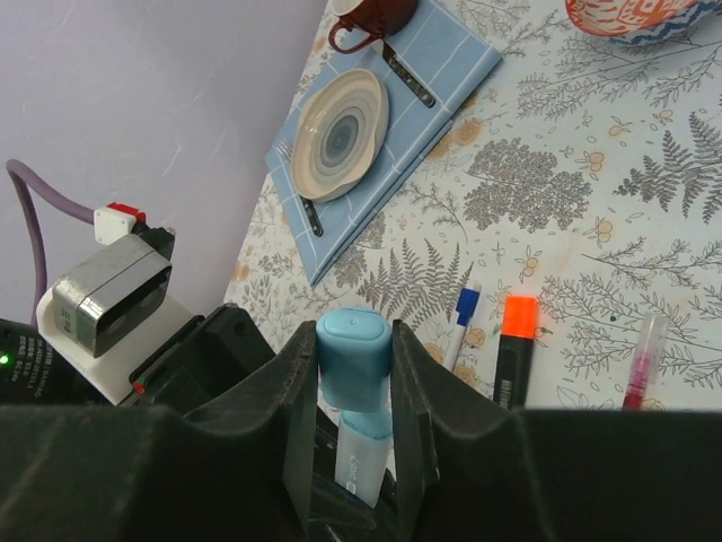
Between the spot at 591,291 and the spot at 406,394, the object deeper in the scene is the spot at 591,291.
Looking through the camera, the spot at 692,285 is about 11.1 inches away.
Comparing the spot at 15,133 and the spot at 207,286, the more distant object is the spot at 207,286.
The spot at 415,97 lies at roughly 20.6 inches from the camera.
